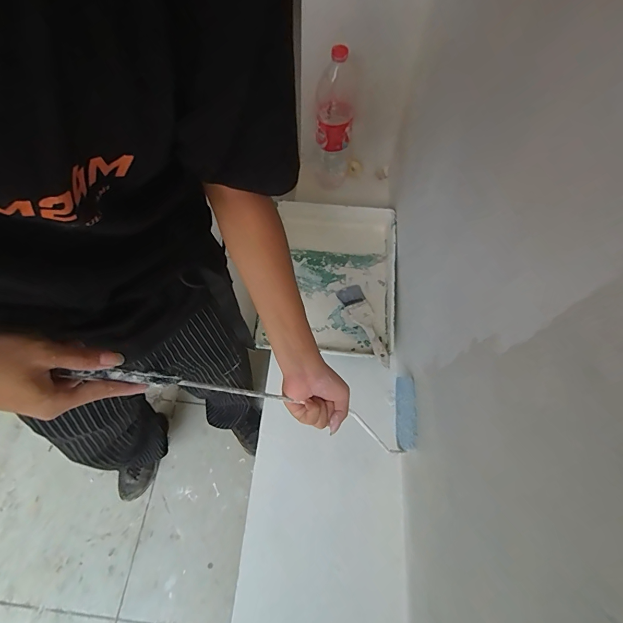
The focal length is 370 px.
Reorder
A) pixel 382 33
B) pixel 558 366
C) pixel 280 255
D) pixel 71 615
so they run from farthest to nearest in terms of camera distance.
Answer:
pixel 71 615 > pixel 382 33 > pixel 280 255 > pixel 558 366

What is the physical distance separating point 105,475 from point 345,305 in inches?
39.11

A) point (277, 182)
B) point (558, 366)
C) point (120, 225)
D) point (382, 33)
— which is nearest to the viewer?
point (558, 366)

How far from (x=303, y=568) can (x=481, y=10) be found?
2.971ft

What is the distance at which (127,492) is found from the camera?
1123 millimetres

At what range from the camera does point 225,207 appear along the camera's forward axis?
0.409 m

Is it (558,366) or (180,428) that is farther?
(180,428)

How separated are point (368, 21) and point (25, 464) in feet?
5.157

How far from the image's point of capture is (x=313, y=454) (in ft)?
2.261

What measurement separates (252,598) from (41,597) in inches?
35.32

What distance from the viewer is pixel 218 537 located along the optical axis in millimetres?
1103

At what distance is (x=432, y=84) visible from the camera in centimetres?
67.8

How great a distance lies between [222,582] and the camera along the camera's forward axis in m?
1.050

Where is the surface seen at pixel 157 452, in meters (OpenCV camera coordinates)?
(-0.445, 0.406, 1.054)

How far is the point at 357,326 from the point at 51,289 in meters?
0.569

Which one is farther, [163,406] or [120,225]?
[163,406]

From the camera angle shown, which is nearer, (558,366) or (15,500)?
(558,366)

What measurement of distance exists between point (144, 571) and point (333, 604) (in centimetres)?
76.8

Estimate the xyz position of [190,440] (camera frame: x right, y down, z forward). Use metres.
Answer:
(-0.405, 0.433, 1.224)

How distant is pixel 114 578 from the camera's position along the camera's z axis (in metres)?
1.062

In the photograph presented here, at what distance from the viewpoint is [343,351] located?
75.4 centimetres

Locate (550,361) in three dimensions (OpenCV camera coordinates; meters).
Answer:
(0.179, 0.038, 0.274)

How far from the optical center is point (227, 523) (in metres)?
1.116
